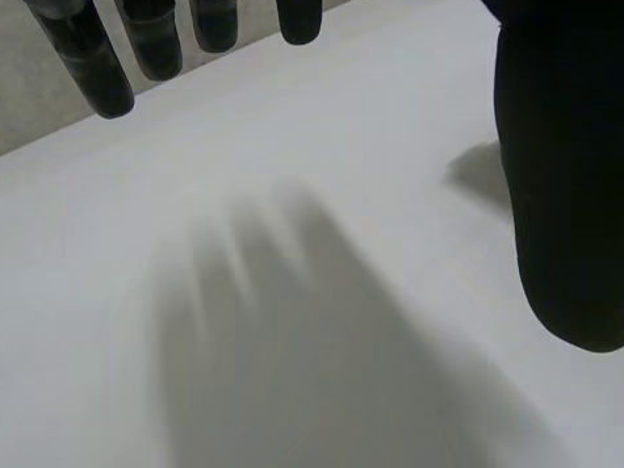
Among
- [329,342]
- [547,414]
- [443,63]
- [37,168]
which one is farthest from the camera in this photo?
[37,168]

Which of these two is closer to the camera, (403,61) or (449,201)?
(449,201)

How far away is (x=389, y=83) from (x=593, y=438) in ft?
0.98

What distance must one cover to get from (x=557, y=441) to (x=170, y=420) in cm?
13.7

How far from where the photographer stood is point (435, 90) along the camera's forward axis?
35.7cm

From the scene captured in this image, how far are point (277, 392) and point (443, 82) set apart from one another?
259 millimetres

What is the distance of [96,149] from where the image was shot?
495 mm

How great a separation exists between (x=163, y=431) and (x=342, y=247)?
114 mm

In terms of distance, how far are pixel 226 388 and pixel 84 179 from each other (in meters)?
0.30

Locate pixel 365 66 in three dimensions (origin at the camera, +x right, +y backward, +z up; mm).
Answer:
(45, -436, 141)

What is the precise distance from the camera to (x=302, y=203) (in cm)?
29.6

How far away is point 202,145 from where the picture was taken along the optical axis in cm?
41.5

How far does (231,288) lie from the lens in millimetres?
254

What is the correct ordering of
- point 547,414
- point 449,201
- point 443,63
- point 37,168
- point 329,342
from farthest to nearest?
point 37,168
point 443,63
point 449,201
point 329,342
point 547,414

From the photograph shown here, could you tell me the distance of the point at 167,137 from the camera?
455mm

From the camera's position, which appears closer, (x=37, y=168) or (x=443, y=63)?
(x=443, y=63)

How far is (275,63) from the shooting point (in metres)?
0.52

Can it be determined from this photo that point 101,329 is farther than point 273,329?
Yes

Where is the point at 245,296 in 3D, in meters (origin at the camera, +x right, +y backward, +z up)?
(-0.032, -0.246, -0.030)

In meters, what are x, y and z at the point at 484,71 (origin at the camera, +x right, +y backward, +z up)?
(0.120, -0.357, 0.113)

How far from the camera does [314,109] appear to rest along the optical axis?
0.40m

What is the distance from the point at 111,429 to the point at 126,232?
6.25 inches

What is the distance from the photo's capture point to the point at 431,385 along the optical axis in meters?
0.18
